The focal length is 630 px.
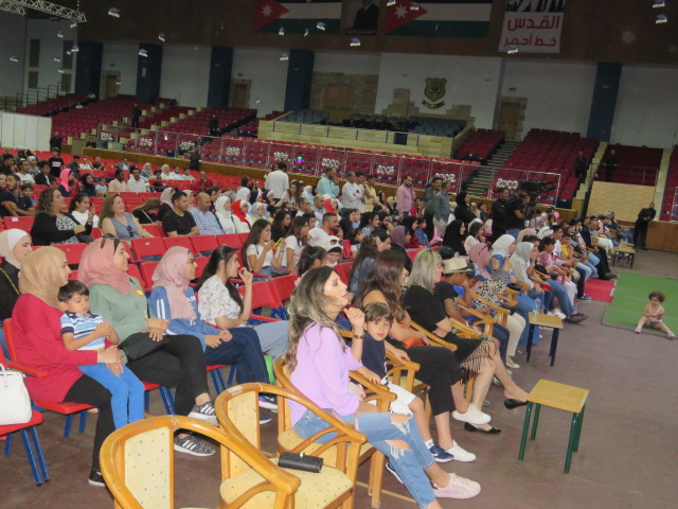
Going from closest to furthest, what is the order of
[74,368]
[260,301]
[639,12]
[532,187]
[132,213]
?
[74,368] → [260,301] → [132,213] → [532,187] → [639,12]

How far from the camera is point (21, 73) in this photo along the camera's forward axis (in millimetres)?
32719

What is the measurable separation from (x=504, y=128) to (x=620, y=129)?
4067 mm

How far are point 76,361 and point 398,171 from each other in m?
14.6

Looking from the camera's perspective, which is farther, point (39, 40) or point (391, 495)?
point (39, 40)

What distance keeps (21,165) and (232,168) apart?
865 centimetres

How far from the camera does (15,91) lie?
32.4m

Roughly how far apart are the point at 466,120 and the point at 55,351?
2229cm

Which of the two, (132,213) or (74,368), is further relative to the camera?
(132,213)

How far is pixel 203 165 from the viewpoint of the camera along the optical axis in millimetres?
19734

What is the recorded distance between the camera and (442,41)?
2305 cm

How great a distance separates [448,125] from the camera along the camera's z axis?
23.2 meters

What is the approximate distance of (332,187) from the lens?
1190 centimetres

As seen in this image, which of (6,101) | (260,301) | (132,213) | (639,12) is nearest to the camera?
(260,301)

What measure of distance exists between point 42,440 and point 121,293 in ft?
3.22

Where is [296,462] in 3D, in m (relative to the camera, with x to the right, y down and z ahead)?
(-0.18, 0.85, 2.58)

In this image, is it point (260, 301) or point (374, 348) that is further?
point (260, 301)

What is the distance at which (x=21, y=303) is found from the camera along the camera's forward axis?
331 cm

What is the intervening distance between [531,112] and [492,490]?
21.8 m

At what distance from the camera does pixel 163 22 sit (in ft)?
91.9

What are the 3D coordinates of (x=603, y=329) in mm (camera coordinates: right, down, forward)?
(3545, 1002, 8438)

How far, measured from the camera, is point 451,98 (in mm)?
24094

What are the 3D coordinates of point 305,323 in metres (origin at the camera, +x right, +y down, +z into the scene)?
(-0.17, 0.35, 3.19)
